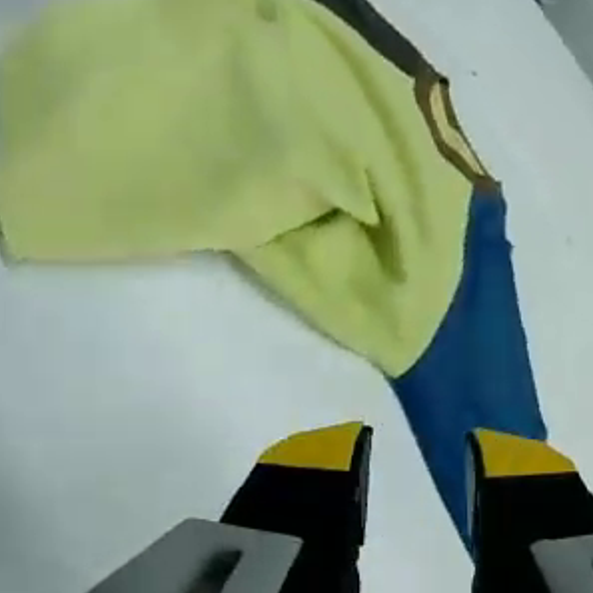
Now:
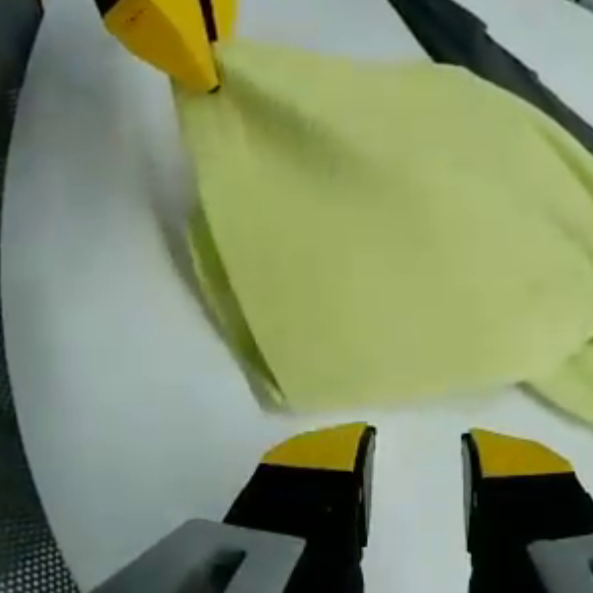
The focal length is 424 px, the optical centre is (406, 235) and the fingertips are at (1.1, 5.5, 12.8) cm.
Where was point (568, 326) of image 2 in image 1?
[282, 205]
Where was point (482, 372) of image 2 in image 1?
[184, 238]
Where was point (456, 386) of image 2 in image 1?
[158, 248]
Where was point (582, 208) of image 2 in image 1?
[342, 99]
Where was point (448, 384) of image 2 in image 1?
[151, 246]
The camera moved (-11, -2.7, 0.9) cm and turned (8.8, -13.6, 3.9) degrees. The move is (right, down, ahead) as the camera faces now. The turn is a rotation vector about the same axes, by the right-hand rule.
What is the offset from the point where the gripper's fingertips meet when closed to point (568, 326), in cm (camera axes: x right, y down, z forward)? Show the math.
In image 1: (282, 205)
Lens distortion: too large to triangulate
Depth by eye ~ 20.3 cm
Right of the camera ~ 8.3 cm
Down from the camera ~ 4.7 cm
From the fingertips = (right, down, depth) - fingertips = (8.3, 4.7, 20.3) - (1.1, 5.5, 12.8) = (7.2, -0.8, 7.5) cm
Between the fingers? no
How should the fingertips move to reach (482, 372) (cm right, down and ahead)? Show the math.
In image 1: (184, 238)
Lens distortion: too large to triangulate
Depth by eye ~ 17.8 cm
Right of the camera ~ 3.3 cm
Down from the camera ~ 6.1 cm
From the fingertips = (right, down, depth) - fingertips = (3.3, 6.1, 17.8) - (1.1, 5.5, 12.8) = (2.2, 0.6, 5.0) cm
Between the fingers? no
